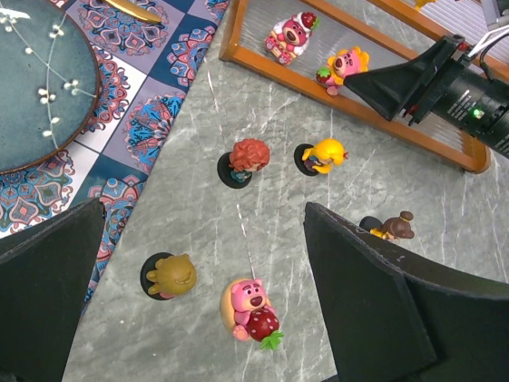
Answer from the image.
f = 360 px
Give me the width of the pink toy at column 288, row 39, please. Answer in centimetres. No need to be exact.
Looks like 5 centimetres.
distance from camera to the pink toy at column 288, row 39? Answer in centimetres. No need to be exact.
46 centimetres from the camera.
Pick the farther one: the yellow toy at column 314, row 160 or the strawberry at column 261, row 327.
I'd go with the yellow toy.
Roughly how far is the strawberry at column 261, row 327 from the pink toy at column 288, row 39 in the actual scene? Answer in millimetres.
roughly 344 millimetres
